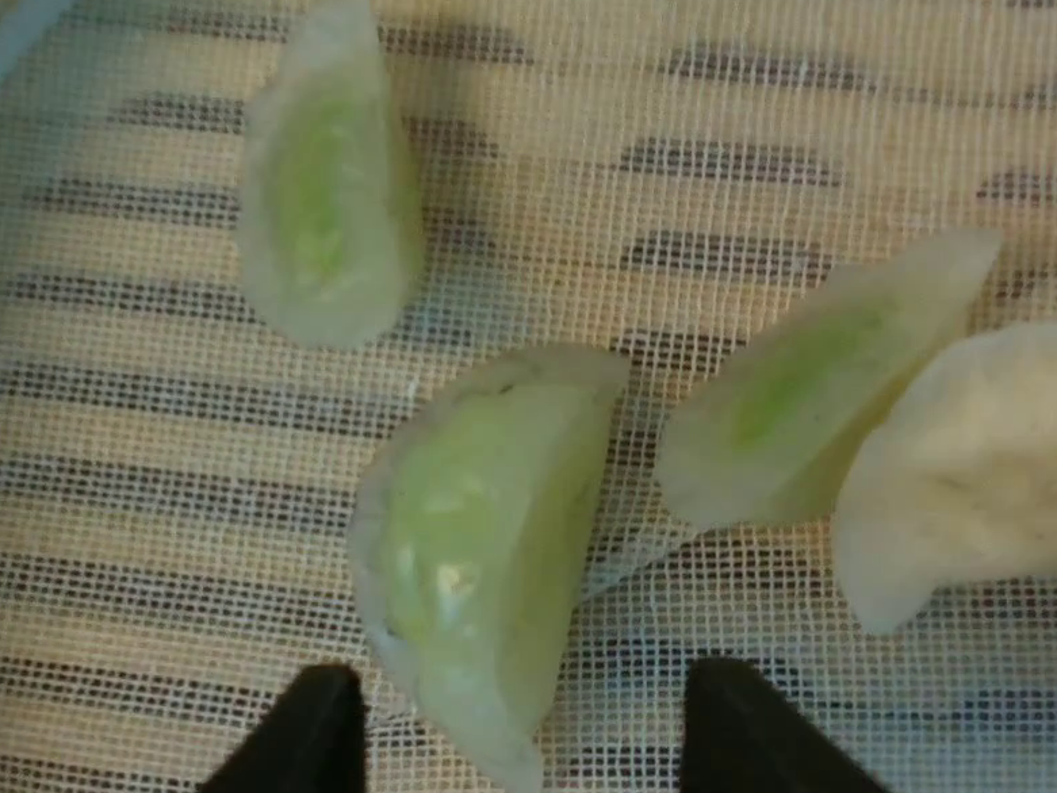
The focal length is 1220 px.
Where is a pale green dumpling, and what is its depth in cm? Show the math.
Pixel: (333, 241)
Endpoints: (244, 174), (411, 158)
Size in the image = √((411 − 244)² + (174 − 158)²) = 168 px
Real size ≈ 2.1 cm
Distance from the camera = focal length × real size ÷ size in the image = 1220 × 2.1 ÷ 168 = 15.2 cm
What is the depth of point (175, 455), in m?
0.170
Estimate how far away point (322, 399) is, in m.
0.169
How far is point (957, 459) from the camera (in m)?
0.142
